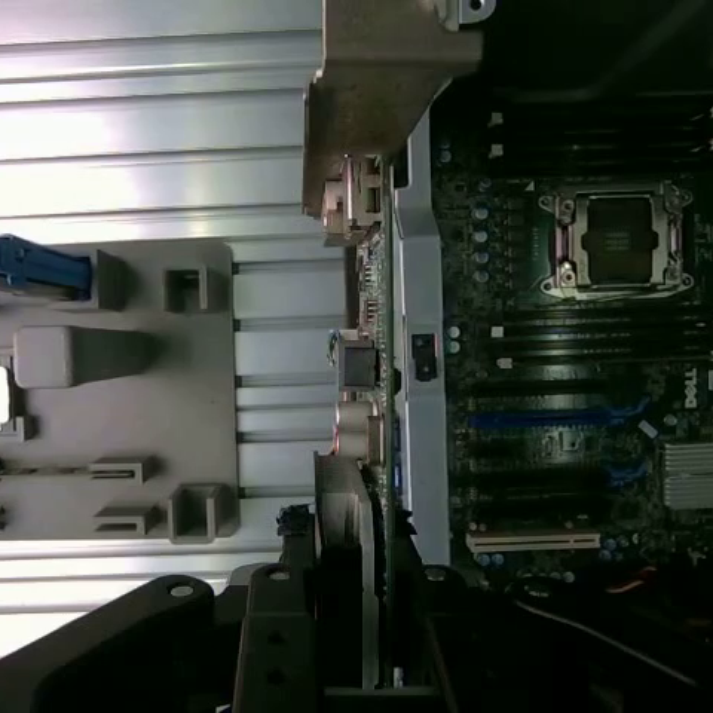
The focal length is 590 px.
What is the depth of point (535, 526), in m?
0.39
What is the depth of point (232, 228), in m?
0.41
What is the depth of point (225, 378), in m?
0.41
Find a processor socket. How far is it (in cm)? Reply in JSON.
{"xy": [617, 236], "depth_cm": 38.3}
